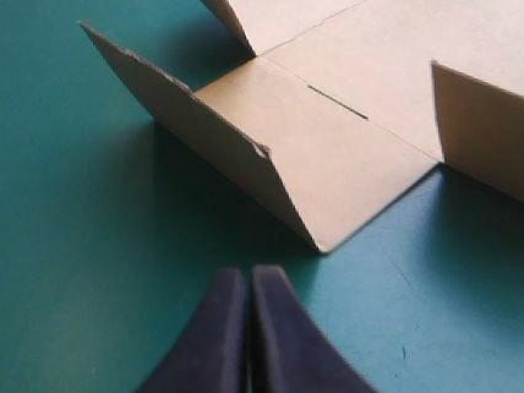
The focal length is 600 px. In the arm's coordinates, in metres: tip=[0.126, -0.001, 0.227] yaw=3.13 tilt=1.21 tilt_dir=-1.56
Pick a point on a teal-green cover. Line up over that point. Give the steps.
Teal-green cover: pixel (39, 258)
Where the gripper would land: below the image
Error right in the image: about -0.131 m
Error up in the image: about 0.160 m
Image right, in the arm's axes = (cos(yaw), sin(yaw)) = (cos(3.13), sin(3.13)) = (-1.000, 0.012)
Image up, in the arm's axes = (-sin(yaw), cos(yaw)) = (-0.012, -1.000)
Move = error right * image right + error up * image up = -0.131 * (-1.000, 0.012) + 0.160 * (-0.012, -1.000) = (0.129, -0.162) m
New position = tip + move = (0.126, -0.001) + (0.129, -0.162) = (0.255, -0.163) m
Length of the move = sqrt(0.129^2 + (-0.162)^2) = 0.207 m
Already lined up (within 0.02 m)? 0.207 >= 0.02, so no
